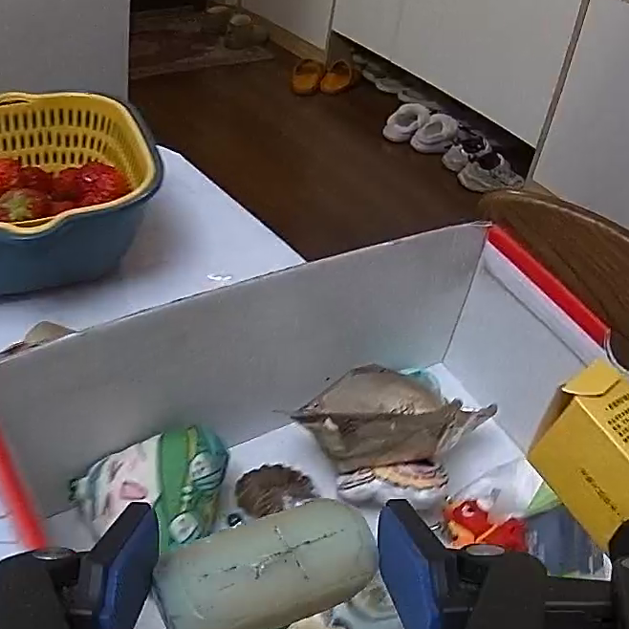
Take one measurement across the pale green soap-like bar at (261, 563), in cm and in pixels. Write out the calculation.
Actual span ≈ 2.4 cm
Opposite edges: (247, 522), (284, 627)
Apparent span = sqrt((284 - 247)^2 + (627 - 522)^2) = 111 px
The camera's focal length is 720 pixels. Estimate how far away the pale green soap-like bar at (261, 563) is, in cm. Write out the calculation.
Distance = focal length * actual span / apparent span = 720 * 2.4 / 111 = 15.6 cm
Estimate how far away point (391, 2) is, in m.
2.217
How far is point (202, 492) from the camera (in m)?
0.313
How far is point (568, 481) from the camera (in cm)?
19.8
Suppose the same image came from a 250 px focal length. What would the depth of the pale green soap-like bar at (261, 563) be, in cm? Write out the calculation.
Distance = focal length * actual span / apparent span = 250 * 2.4 / 111 = 5.4 cm
